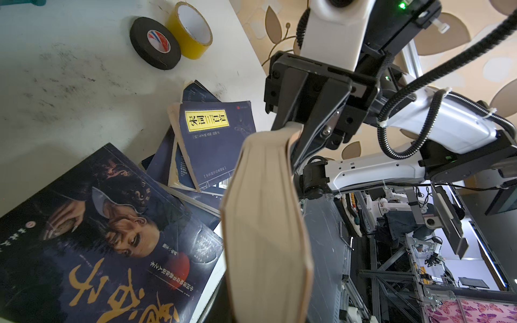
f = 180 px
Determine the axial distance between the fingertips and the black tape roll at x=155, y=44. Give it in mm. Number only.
333

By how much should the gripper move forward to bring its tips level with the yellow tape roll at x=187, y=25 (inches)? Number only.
15.3

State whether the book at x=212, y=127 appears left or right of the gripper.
left

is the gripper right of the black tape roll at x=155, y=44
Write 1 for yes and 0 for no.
1

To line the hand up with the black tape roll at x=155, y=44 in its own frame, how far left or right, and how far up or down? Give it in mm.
left 192, then up 119

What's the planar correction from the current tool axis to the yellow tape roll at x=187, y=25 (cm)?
left 14.4, then up 15.5

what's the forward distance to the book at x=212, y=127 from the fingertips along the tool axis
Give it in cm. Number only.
24.8

